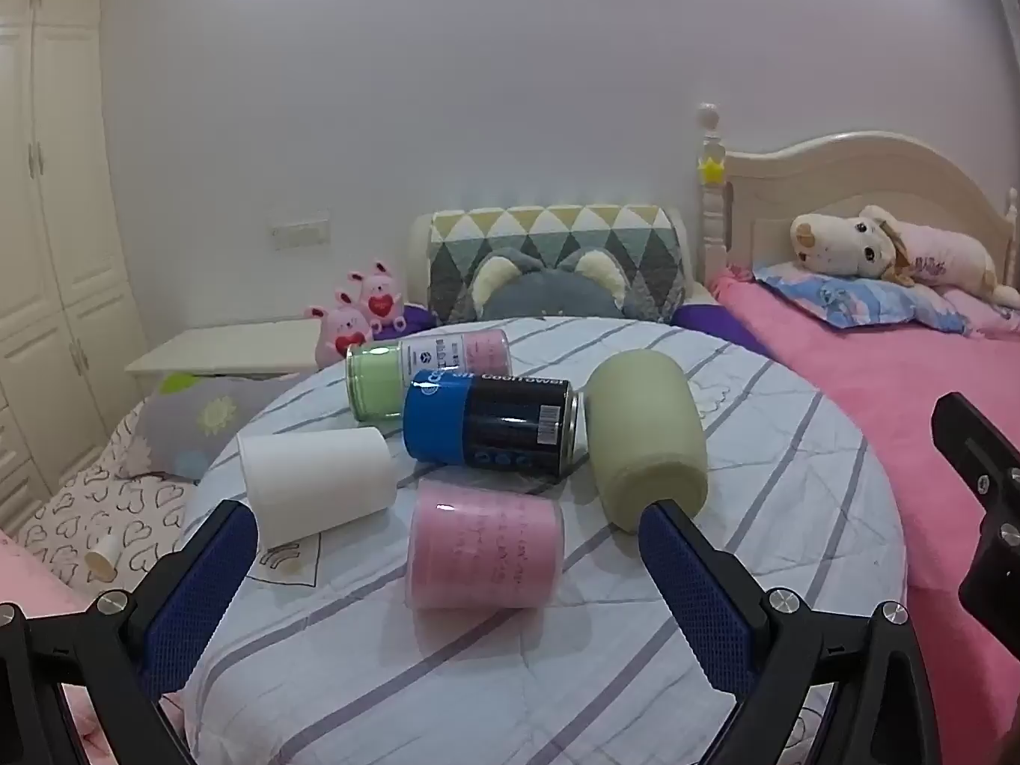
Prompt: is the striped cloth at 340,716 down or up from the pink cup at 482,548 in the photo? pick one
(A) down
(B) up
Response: A

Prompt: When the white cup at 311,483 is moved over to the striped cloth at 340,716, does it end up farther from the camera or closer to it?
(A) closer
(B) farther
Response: A

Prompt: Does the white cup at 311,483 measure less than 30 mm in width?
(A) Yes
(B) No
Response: B

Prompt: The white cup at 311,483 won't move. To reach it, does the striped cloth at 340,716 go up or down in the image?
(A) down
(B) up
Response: B

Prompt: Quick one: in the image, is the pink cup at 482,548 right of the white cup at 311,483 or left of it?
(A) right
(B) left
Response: A

